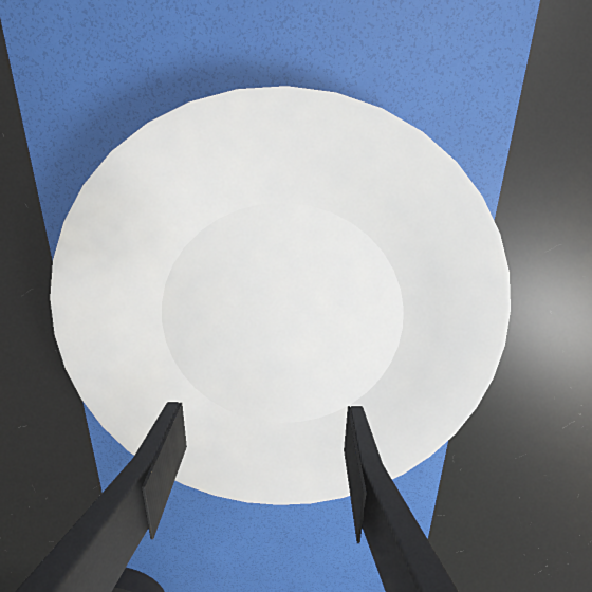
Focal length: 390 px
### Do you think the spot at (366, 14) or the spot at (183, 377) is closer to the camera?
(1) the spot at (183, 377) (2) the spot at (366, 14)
(2) the spot at (366, 14)

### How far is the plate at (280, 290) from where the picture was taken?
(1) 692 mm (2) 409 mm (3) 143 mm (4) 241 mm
(4) 241 mm

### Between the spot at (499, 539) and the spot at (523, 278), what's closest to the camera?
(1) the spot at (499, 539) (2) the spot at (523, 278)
(2) the spot at (523, 278)

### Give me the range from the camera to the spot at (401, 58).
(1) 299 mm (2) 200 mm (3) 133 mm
(2) 200 mm

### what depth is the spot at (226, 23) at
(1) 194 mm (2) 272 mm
(1) 194 mm

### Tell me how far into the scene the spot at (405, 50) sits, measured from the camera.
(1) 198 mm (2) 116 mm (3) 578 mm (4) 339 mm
(1) 198 mm

